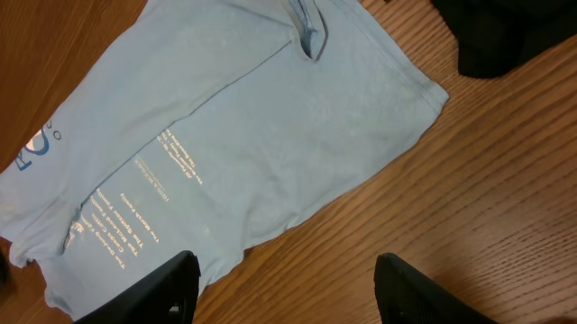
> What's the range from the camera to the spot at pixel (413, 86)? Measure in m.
The depth is 0.257 m.
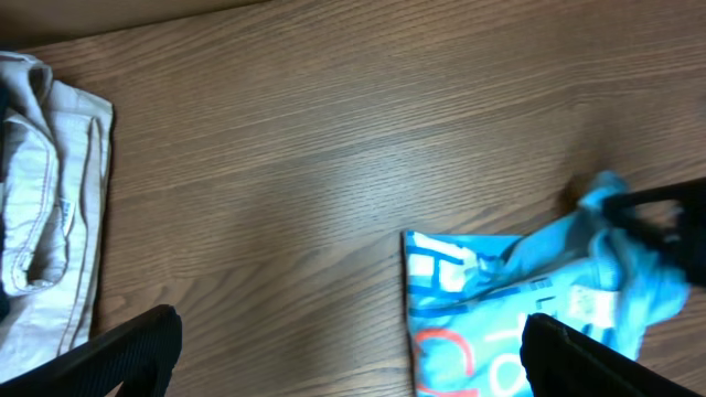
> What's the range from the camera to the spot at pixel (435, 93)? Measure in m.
The depth is 0.365 m.
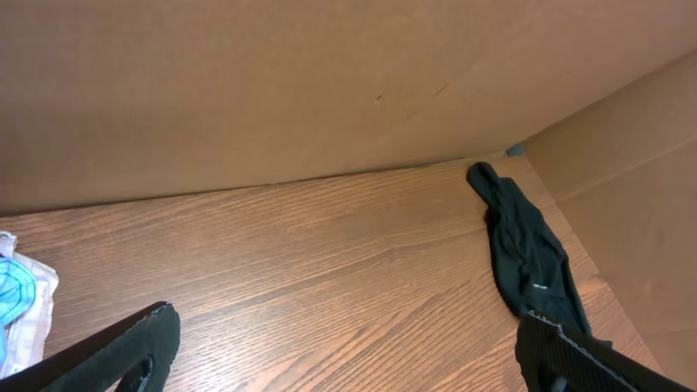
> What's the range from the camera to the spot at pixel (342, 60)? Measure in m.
The depth is 0.324 m.
